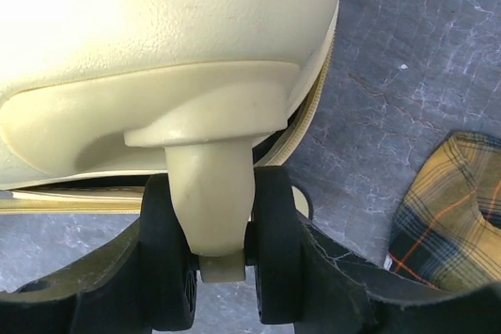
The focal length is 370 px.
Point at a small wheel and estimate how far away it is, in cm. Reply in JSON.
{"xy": [167, 278], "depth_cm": 10.8}
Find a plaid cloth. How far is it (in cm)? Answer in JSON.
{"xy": [460, 227], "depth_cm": 28.7}
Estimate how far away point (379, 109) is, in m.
0.288
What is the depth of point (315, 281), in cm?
9.0
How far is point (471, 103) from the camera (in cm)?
28.0
